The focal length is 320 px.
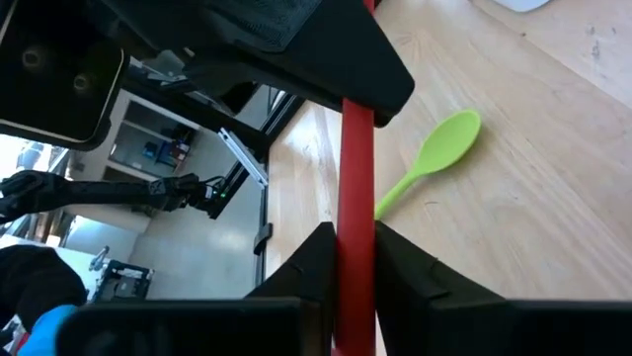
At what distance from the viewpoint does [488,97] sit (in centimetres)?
26.3

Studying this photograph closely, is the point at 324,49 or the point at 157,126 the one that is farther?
the point at 157,126

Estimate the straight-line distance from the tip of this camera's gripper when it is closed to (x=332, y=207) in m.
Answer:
0.290

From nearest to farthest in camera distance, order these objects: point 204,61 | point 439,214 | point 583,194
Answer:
point 204,61 < point 583,194 < point 439,214

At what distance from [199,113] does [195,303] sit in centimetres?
65.4

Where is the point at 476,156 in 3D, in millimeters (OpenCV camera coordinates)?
(125, -20, 251)

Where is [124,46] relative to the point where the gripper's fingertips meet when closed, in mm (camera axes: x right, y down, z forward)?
(-84, -70, 12)

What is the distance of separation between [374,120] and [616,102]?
17.9 cm

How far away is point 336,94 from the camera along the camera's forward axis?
0.107 m

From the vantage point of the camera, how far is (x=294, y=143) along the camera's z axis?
23.40 inches

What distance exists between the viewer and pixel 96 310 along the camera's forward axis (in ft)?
0.116

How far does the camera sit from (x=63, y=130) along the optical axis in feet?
0.380

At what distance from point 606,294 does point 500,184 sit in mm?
88

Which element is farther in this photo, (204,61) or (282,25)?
(204,61)

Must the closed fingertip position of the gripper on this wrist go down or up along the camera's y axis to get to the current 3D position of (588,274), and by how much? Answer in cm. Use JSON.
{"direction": "down", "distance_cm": 2.9}

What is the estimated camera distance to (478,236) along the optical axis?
0.224 meters

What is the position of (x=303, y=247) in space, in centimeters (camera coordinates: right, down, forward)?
(-0.4, 1.7, 8.3)

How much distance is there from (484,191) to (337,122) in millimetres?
281

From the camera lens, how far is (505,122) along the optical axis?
0.241 metres

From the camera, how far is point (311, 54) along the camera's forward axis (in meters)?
0.092

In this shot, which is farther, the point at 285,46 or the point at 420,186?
the point at 420,186

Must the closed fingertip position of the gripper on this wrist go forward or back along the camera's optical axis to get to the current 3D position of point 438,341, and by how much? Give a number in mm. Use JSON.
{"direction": "back", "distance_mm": 55}

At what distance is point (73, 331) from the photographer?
3.6 centimetres

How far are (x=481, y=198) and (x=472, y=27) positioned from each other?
183mm

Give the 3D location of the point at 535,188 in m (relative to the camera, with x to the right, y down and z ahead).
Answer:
(0.140, 0.004, 0.204)

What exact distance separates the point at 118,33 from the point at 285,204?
417 mm

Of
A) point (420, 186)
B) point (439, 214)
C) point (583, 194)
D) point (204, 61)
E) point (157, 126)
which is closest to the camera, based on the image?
point (204, 61)
